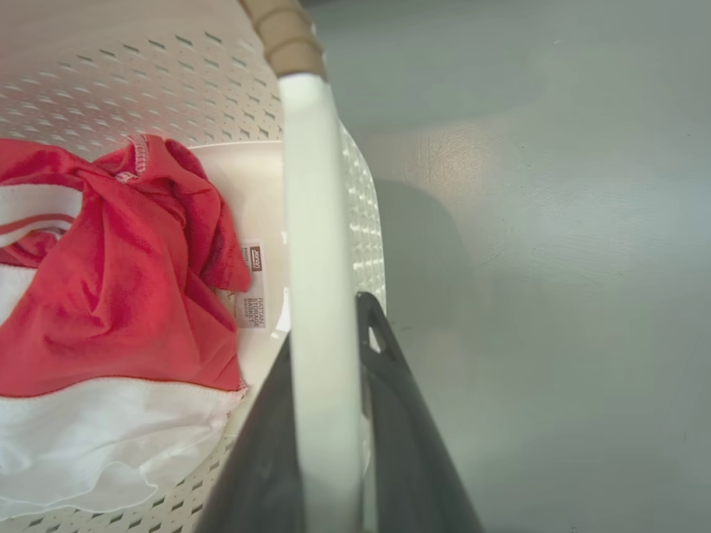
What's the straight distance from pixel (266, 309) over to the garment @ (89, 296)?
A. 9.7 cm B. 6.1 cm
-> A
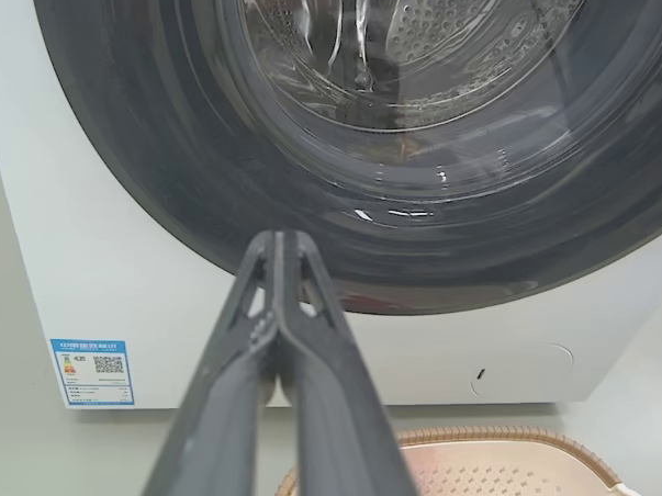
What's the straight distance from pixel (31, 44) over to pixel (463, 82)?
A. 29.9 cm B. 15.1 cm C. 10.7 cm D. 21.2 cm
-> A
